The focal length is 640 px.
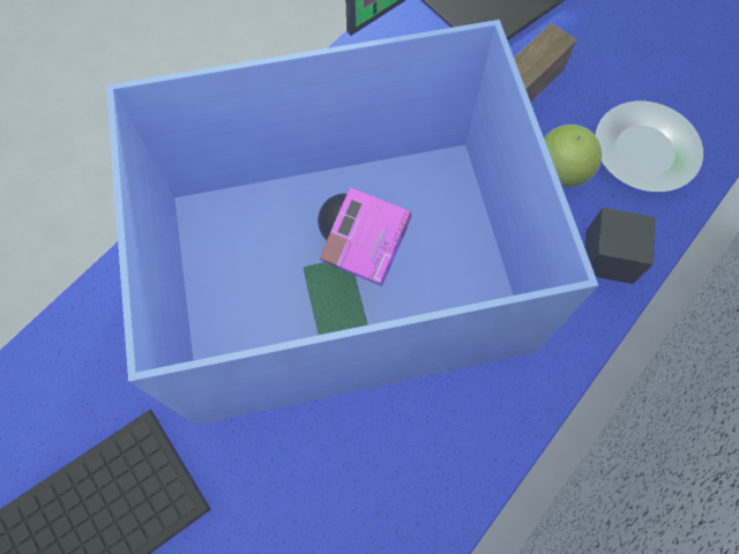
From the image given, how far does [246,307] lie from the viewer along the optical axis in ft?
2.535

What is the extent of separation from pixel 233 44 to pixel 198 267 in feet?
3.932

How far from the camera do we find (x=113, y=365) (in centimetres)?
74.9

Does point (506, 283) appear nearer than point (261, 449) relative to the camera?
No

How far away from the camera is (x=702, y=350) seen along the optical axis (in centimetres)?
111.6

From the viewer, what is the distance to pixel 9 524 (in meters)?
0.668

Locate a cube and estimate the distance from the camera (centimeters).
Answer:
[620, 245], 74.0 centimeters

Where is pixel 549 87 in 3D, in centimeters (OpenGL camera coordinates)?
(25.1, 26.6, -90.0)

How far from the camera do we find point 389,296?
0.779m

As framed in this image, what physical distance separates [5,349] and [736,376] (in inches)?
36.71

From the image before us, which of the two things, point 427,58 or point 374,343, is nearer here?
point 374,343

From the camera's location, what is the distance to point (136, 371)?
526 millimetres

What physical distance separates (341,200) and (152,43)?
1.312 m

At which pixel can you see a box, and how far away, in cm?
[366,237], 71.0 cm

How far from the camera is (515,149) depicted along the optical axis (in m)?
0.672

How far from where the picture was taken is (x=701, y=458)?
0.778 m

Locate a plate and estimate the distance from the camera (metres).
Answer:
(649, 146), 0.859 metres

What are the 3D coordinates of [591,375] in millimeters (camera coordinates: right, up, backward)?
(258, -115, -746)

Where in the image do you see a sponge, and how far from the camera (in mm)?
[334,298], 749 mm

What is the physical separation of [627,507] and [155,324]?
2.264 ft
